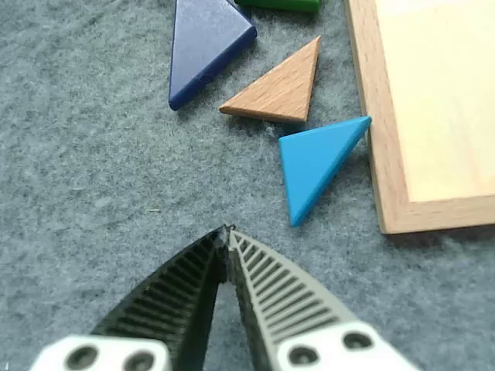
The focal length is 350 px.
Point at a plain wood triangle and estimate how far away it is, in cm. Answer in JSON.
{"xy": [281, 88], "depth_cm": 13.2}
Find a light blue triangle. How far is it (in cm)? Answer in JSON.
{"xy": [313, 162], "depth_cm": 12.7}
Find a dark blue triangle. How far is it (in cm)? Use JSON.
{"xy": [203, 42], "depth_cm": 13.9}
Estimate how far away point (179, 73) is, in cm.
13.9
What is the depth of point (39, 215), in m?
0.152
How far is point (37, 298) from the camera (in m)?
0.147
